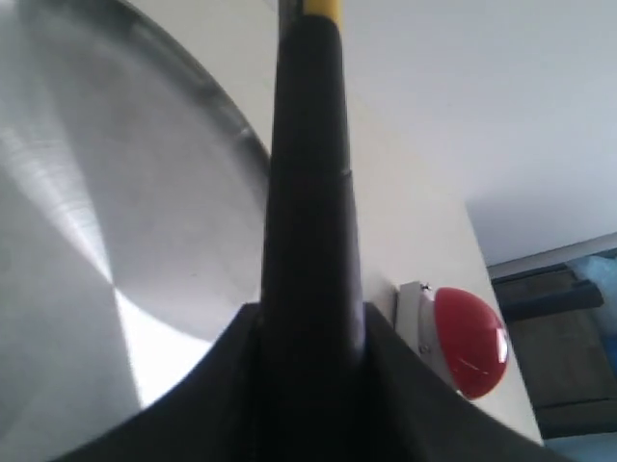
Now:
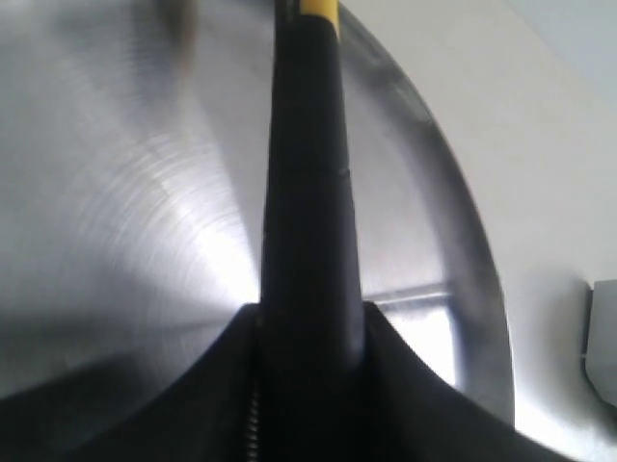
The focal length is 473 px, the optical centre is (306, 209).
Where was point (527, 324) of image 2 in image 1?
hidden
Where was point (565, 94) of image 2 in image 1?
[377, 138]
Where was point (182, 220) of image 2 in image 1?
[29, 201]
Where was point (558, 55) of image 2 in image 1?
[371, 107]
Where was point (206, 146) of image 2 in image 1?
[54, 141]
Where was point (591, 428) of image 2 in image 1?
hidden
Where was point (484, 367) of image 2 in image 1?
hidden
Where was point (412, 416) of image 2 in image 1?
on the gripper
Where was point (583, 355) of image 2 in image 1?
hidden
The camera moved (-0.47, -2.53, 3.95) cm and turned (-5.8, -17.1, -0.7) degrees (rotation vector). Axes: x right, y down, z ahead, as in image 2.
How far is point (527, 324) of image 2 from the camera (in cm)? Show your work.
In image 1: hidden, so can't triangulate
Estimated depth ≈ 28.8 cm
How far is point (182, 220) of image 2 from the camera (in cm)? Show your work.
In image 1: (29, 201)
Lens distortion: small
Without the rotation = (29, 201) rotated by (5.8, 17.1, 0.7) degrees = (194, 154)
Parallax in y = 154 − 220 = -66 px
Pixels from centre = 154 − 209 = -55 px
Depth = (focal length × move down − pixels from centre × move ahead) ÷ parallax = (473 × (-2.53) − (-55) × 3.95) ÷ (-66) = (-1196.69 − (-217.25)) ÷ (-66) = -979.44 ÷ (-66) = 14.8 cm
